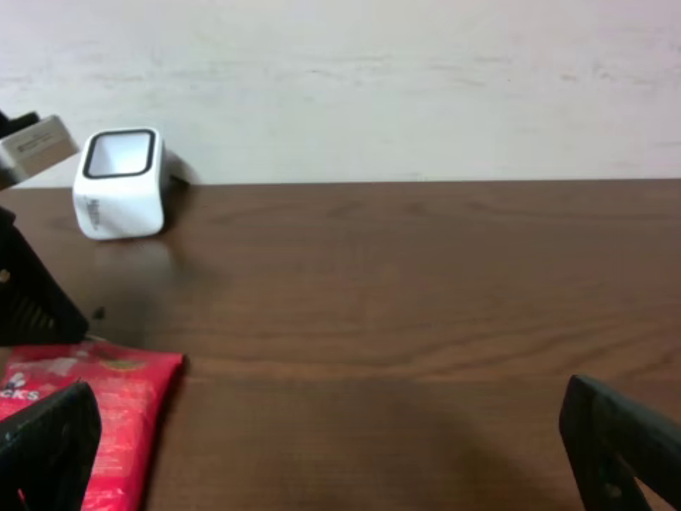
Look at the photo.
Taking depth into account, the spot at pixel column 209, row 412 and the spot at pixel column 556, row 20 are 54 centimetres apart.
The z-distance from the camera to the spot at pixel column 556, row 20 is 52 centimetres.
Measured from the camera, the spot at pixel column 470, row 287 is 41 centimetres away.
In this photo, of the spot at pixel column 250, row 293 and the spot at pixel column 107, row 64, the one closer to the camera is the spot at pixel column 250, row 293.
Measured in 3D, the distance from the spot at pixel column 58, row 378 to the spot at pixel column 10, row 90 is 45 centimetres.
